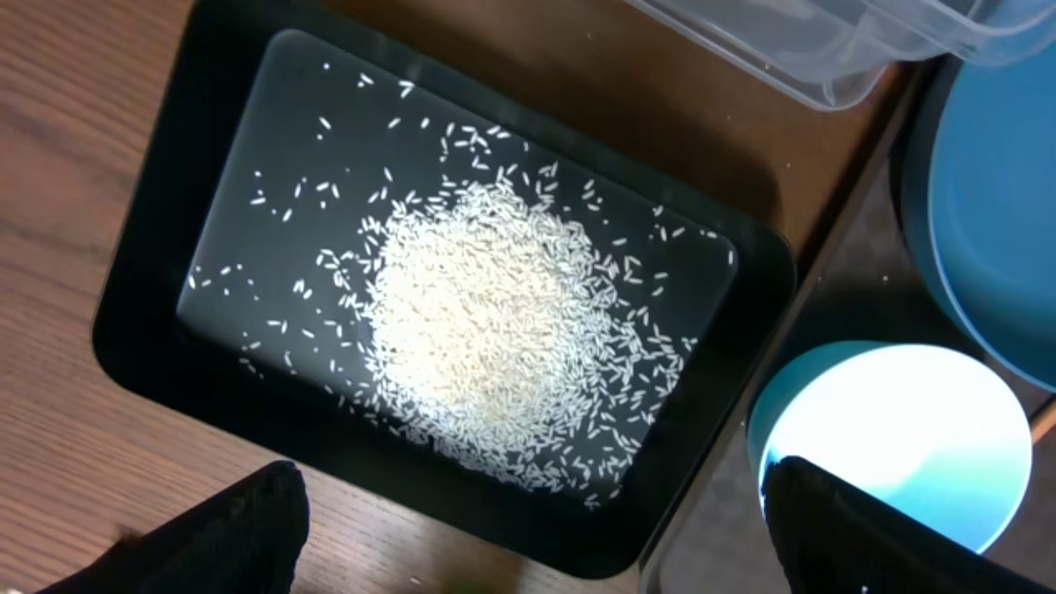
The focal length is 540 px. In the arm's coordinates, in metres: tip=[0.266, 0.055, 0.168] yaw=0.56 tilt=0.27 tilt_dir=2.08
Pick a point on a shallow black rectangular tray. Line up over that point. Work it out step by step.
Shallow black rectangular tray: at (174, 368)
Where the gripper would land: (525, 303)
Offset right in the image ≈ -0.172 m
Offset up in the image ≈ -0.034 m
Image right, in the arm's axes = (cos(yaw), sin(yaw)) = (cos(0.56), sin(0.56)) = (0.847, 0.531)
Image up, in the arm's axes = (-sin(yaw), cos(yaw)) = (-0.531, 0.847)
Move = offset right * image right + offset up * image up = -0.172 * (0.847, 0.531) + (-0.034) * (-0.531, 0.847) = (-0.128, -0.120) m
Target = tip + move = (0.266, 0.055) + (-0.128, -0.120) = (0.138, -0.065) m
Distance to move = sqrt((-0.128)^2 + (-0.120)^2) = 0.175 m
Lined up to begin with (within 0.02 m)? 0.175 >= 0.02, so no
